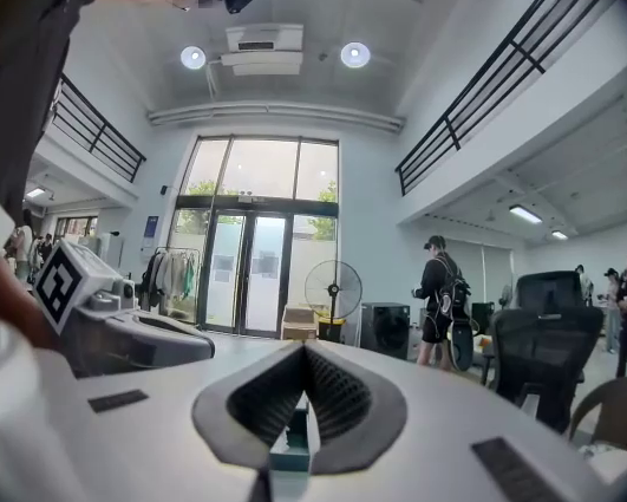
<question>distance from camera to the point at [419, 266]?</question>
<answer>Roughly 340 centimetres.</answer>
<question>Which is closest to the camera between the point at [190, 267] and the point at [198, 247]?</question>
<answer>Should be the point at [190, 267].</answer>
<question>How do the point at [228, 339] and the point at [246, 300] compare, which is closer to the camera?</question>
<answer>The point at [228, 339] sits closer.</answer>
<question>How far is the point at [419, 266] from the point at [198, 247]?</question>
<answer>453 centimetres or so.</answer>
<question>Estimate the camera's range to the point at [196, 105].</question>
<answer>I'd say 293 centimetres.</answer>
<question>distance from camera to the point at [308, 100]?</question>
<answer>The depth is 356 centimetres.</answer>
